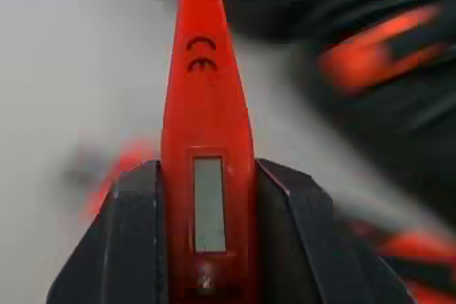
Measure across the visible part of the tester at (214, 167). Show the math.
Physical span ~ 1.6 cm
Endpoints: (160, 169), (255, 167)
Span in the image = sqrt((255 - 160)**2 + (169 - 167)**2) = 95 px
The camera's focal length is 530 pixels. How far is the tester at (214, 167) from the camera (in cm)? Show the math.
Distance from the camera = focal length * physical span / span in the image = 530 * 1.6 / 95 = 8.9 cm
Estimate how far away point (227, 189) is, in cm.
8.6
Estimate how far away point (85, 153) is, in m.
0.179
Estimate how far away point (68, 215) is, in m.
0.164
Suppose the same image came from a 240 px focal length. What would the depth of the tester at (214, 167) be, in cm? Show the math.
Distance from the camera = focal length * physical span / span in the image = 240 * 1.6 / 95 = 4.0 cm
